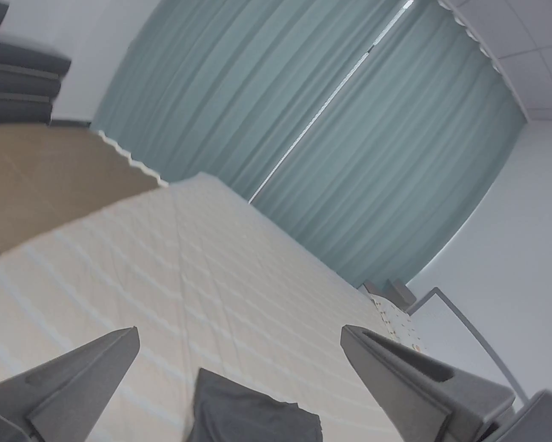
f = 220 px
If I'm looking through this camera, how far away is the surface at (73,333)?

~21.5cm.

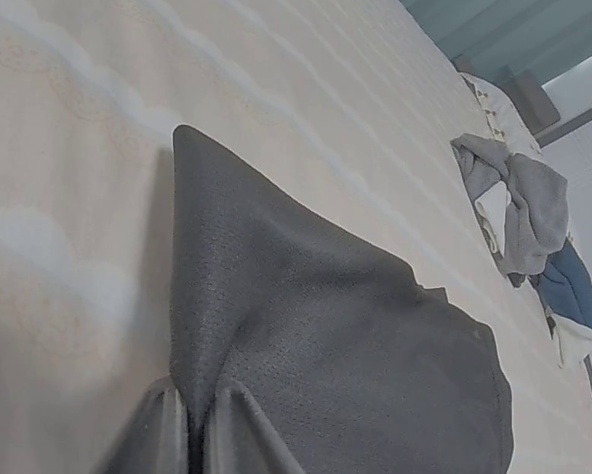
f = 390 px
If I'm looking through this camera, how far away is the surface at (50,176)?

~10.6cm.

